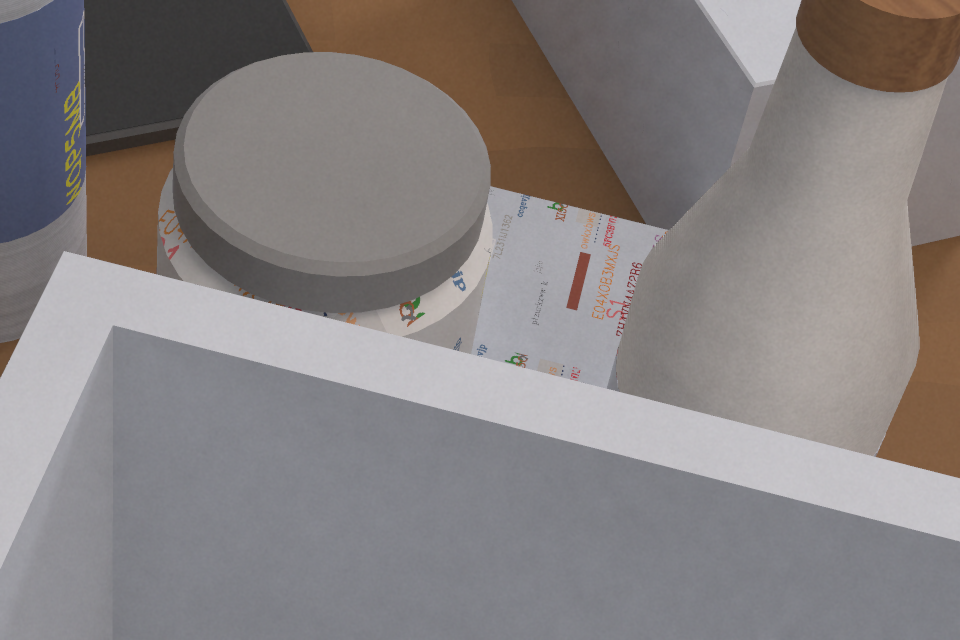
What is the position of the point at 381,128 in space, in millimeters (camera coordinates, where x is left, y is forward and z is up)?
(21, 442, 40)

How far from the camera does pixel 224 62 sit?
0.66 m

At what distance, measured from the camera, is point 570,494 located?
30.8 centimetres

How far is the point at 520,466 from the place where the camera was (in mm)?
306

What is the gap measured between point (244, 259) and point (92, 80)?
24.3cm

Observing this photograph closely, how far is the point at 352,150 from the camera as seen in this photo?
17.20 inches

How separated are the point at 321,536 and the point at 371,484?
1.8 cm

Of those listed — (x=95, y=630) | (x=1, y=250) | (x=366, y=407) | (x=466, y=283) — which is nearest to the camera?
(x=366, y=407)

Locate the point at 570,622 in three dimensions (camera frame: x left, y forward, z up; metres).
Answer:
(-0.014, 0.332, -0.048)

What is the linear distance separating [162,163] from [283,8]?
7.5cm

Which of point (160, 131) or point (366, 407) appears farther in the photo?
point (160, 131)

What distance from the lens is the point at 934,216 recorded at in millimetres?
644

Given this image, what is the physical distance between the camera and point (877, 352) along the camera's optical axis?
0.41m

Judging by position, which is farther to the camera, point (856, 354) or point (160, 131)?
point (160, 131)

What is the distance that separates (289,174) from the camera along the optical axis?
43.0 centimetres

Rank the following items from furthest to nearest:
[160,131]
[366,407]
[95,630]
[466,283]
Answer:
[160,131] → [466,283] → [95,630] → [366,407]

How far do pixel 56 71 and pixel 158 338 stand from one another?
23.6cm

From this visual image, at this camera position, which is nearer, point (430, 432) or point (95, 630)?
point (430, 432)

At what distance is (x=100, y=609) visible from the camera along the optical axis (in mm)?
347

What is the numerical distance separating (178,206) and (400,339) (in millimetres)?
136

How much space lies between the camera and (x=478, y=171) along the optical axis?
438 mm

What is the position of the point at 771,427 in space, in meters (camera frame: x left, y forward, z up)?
(-0.058, 0.416, -0.021)

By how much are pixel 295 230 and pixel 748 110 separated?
0.622 feet
